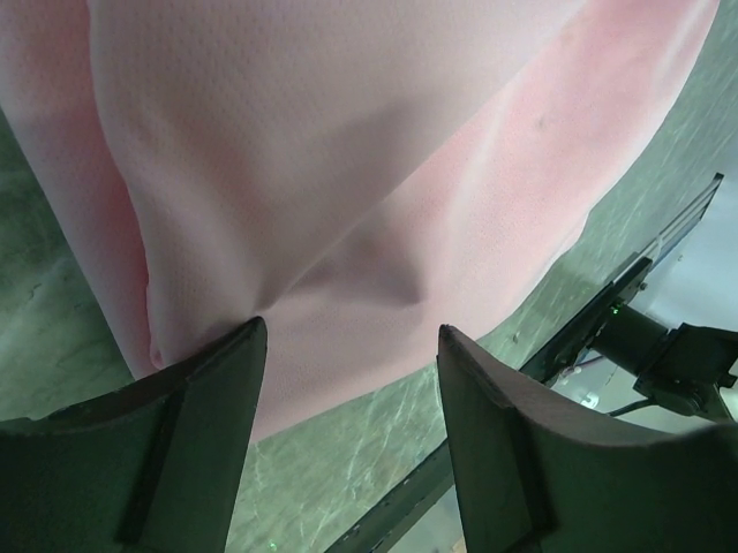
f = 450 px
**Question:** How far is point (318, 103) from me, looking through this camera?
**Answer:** 10.3 cm

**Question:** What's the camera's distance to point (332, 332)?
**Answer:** 15.9 cm

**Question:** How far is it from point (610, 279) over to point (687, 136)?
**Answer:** 15.6 cm

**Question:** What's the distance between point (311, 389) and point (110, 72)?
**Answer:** 11.8 cm

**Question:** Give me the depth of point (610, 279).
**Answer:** 48.3 cm

